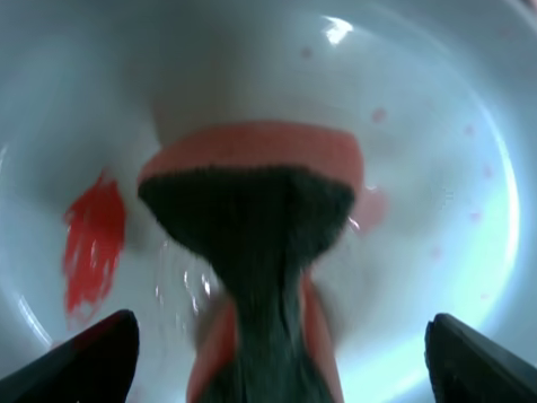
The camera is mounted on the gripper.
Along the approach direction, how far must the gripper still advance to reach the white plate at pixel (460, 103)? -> Projected onto the approach axis, the distance from the fingertips to the white plate at pixel (460, 103) comes to 0.024 m.
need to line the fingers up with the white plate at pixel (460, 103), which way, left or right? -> To bring the tool in line with the white plate at pixel (460, 103), nudge it right.
